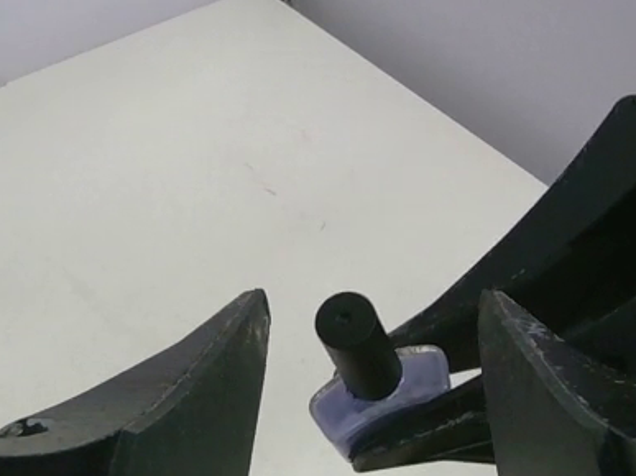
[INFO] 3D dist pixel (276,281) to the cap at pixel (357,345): 0.48 meters.
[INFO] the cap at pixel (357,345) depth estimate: 0.15 meters.
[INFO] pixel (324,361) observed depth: 0.59 meters.
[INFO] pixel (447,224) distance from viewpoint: 0.72 meters.
